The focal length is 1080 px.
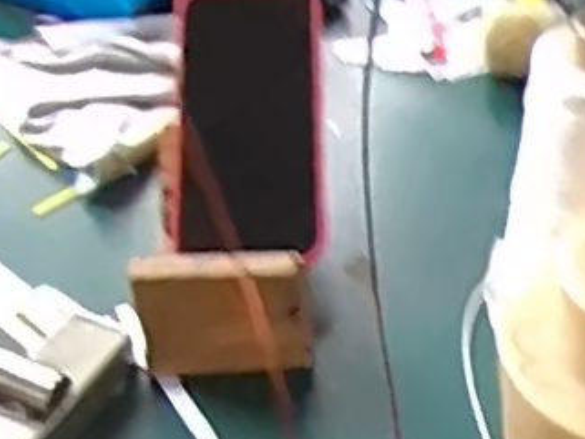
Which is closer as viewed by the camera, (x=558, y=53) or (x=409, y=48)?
(x=558, y=53)

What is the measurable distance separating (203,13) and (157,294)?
176 mm

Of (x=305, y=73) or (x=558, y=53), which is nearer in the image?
(x=558, y=53)

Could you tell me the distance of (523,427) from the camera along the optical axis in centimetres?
42.6

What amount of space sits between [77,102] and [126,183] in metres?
0.082

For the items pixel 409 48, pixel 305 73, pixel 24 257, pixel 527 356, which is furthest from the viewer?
pixel 409 48

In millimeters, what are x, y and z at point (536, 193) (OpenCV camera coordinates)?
(109, -12, 478)

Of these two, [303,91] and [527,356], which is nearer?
[527,356]

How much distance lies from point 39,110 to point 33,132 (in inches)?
0.69

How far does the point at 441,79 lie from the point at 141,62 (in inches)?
8.10

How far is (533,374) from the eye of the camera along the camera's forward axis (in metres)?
0.415

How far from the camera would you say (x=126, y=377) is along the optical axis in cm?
54.1

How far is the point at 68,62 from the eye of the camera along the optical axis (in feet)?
2.417

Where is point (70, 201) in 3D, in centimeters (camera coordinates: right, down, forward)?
(-13.0, -1.1, 63.8)

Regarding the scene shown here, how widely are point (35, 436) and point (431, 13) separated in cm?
43.8

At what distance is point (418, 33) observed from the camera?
770 mm

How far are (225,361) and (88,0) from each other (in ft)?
1.248

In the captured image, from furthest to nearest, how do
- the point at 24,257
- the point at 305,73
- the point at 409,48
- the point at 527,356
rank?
the point at 409,48 → the point at 24,257 → the point at 305,73 → the point at 527,356

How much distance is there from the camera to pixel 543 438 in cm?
41.9

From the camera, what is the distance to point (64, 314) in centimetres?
55.0

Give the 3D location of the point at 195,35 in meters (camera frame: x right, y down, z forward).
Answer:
(-0.053, -0.102, 0.594)

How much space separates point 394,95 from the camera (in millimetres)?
740

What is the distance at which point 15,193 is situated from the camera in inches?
25.93
